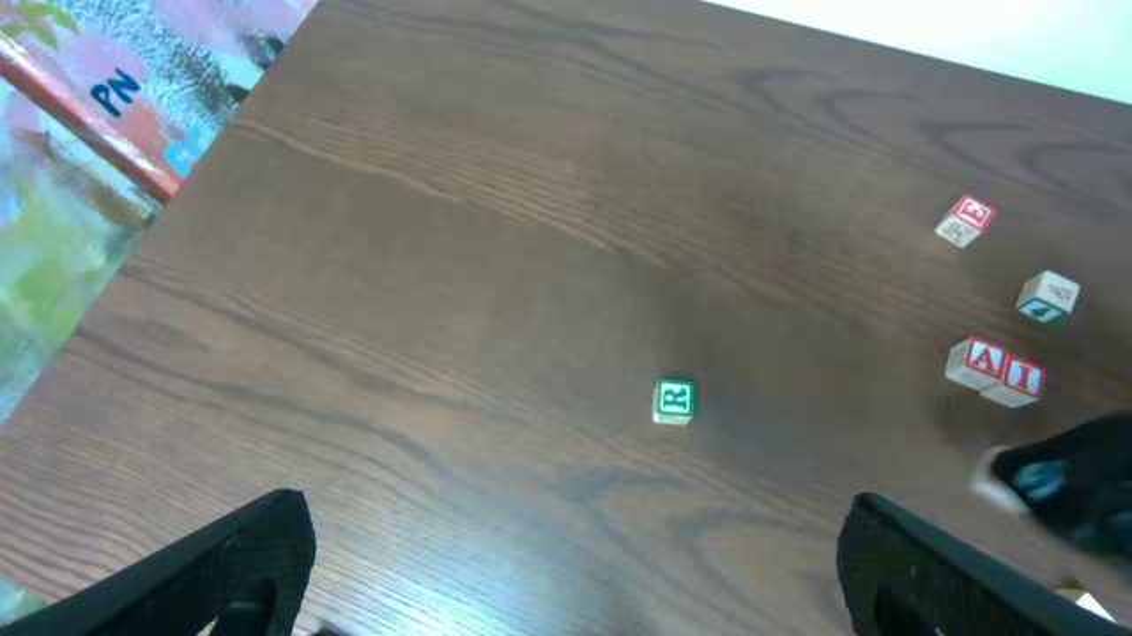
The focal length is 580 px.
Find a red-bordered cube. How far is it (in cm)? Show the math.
Location: (977, 359)
Opposite edges: (968, 385), (983, 340)
Size in pixels = √((983 − 968)² + (385 − 340)²) = 47 px
True size ≈ 3.9 cm
Distance from the camera = focal length × true size ÷ size in pixels = 580 × 3.9 ÷ 47 = 48.1 cm
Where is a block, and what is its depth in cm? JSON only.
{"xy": [964, 223], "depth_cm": 51.7}
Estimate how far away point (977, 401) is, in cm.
48.4
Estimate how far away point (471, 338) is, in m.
0.524
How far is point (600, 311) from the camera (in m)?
0.528
